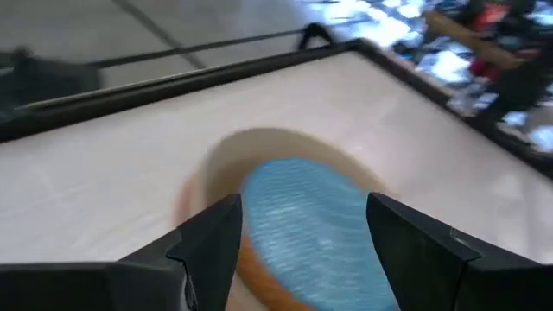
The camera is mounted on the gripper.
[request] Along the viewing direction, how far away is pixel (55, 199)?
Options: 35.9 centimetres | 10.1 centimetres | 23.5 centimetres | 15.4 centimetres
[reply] 23.5 centimetres
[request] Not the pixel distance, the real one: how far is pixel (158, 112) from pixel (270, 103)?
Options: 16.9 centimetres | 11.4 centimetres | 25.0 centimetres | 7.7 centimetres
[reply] 16.9 centimetres
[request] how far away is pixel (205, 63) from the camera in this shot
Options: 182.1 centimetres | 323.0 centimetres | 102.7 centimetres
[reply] 182.1 centimetres
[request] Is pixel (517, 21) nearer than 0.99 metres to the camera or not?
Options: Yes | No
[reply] No
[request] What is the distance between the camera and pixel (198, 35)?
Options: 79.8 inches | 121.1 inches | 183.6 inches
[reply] 79.8 inches
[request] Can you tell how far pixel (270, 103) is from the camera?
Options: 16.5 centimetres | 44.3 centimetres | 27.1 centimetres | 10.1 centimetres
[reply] 44.3 centimetres
